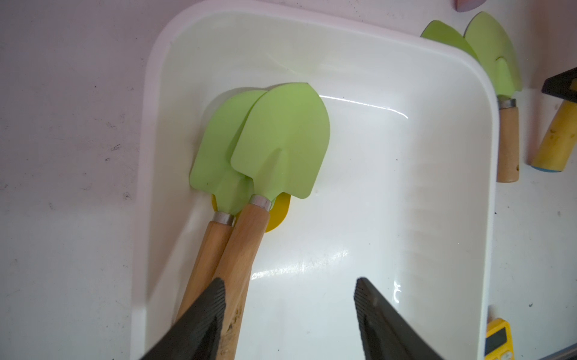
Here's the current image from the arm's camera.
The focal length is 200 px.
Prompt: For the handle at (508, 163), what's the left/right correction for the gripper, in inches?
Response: Right 9.5 in.

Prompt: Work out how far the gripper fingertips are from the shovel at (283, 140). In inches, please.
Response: 4.2 in.

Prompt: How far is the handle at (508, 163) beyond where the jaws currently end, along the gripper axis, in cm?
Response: 14.3 cm.

